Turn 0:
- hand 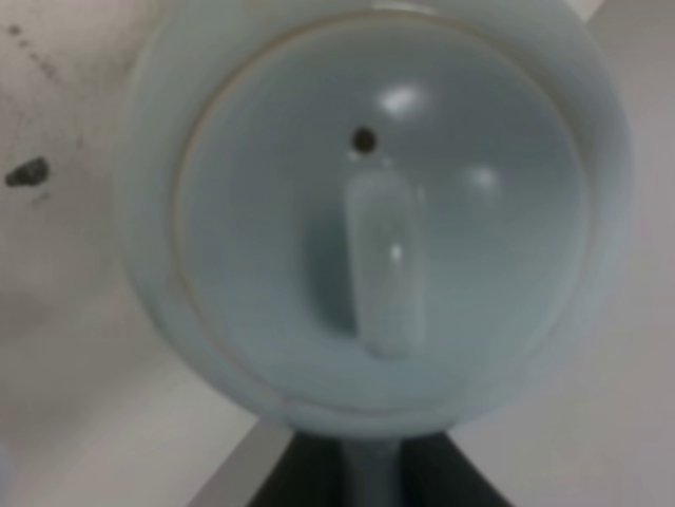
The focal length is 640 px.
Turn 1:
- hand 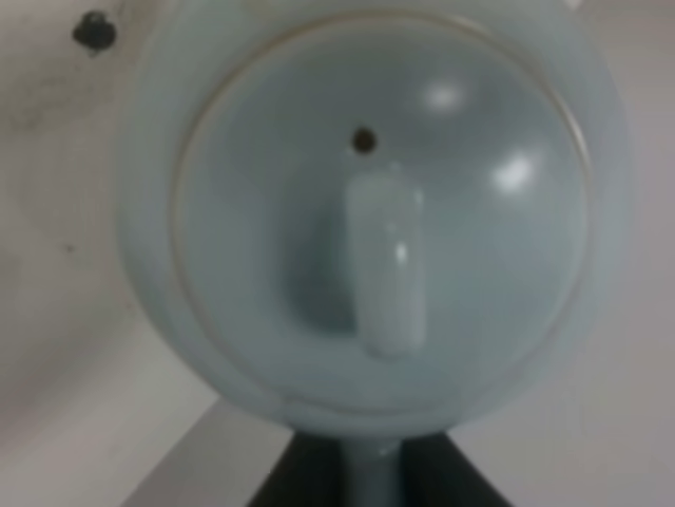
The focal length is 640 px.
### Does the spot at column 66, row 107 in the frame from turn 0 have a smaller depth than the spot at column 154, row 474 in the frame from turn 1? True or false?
True.

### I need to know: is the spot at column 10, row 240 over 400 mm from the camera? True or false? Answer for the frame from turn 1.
False.

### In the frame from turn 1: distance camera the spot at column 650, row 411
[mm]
375

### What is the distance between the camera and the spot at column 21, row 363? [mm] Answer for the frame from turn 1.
200

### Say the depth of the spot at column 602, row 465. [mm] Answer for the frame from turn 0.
404

